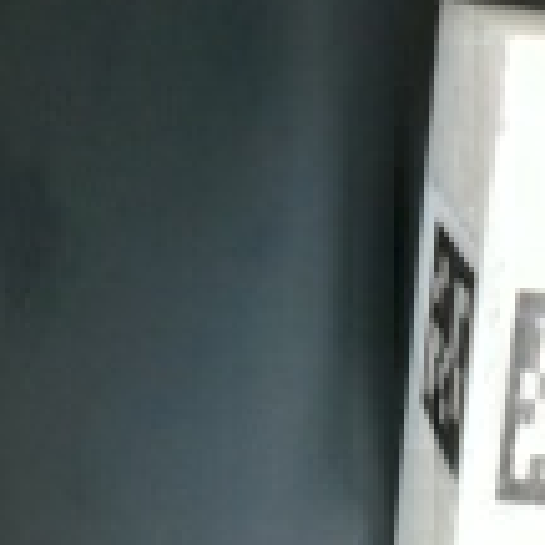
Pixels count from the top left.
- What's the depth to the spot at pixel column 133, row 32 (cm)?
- The camera is 13.9 cm from the spot at pixel column 133, row 32.
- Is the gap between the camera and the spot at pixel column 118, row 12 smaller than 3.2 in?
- No.
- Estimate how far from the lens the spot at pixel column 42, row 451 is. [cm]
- I'd say 14.9 cm.
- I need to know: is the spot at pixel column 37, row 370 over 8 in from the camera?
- No.
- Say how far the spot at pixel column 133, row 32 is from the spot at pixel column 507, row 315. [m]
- roughly 0.068 m
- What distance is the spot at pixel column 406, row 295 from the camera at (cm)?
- 15.3 cm or so.
